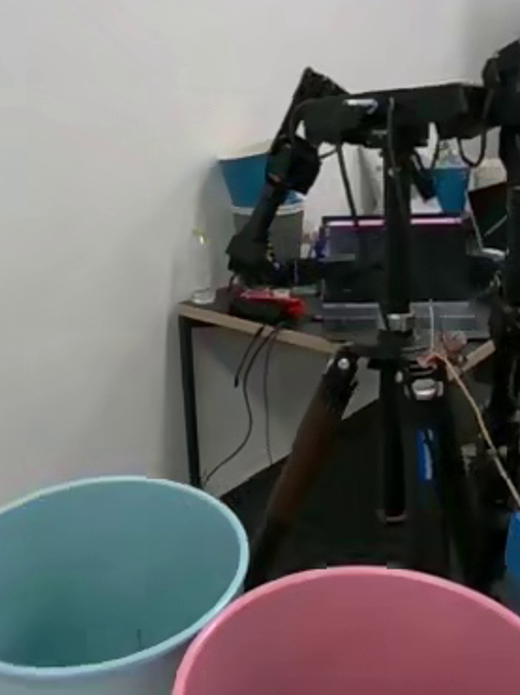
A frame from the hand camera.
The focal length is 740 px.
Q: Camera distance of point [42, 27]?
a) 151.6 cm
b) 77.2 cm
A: a
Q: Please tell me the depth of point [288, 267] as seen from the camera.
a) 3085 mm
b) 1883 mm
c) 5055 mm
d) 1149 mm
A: d
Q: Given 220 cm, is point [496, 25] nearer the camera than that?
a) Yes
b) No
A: b
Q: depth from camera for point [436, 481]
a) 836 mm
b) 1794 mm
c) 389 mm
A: a
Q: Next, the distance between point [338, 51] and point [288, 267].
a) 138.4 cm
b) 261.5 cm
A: a
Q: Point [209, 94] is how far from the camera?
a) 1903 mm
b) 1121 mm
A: a
